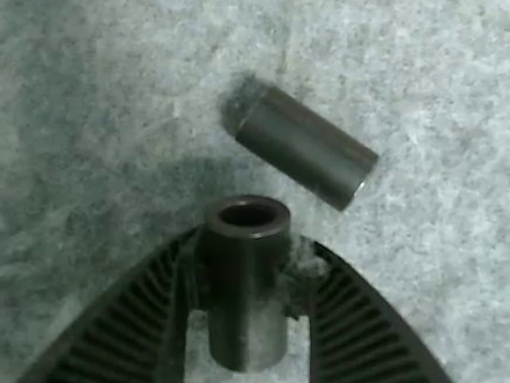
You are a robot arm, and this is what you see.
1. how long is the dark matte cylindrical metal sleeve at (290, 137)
Around 3.3 cm long.
